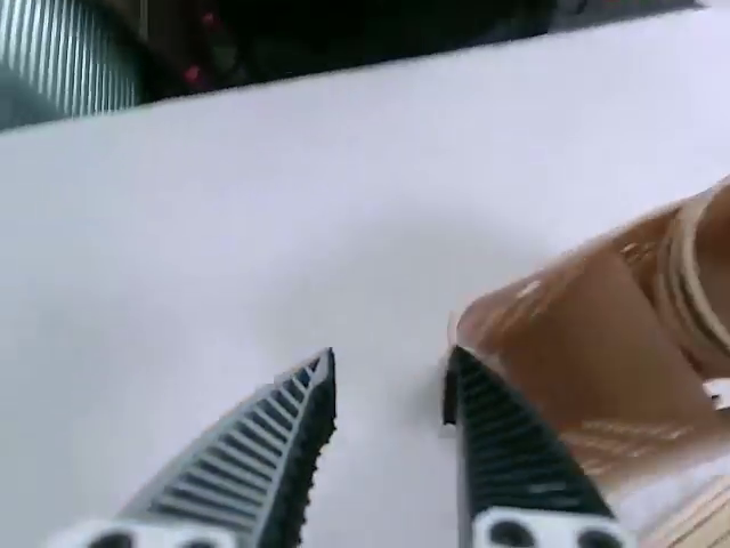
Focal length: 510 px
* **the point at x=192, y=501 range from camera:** 8.3 centimetres
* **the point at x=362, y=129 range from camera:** 40.0 centimetres
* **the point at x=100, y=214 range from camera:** 40.7 centimetres
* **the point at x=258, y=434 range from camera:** 9.9 centimetres
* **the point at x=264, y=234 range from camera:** 37.9 centimetres
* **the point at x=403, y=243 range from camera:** 36.0 centimetres
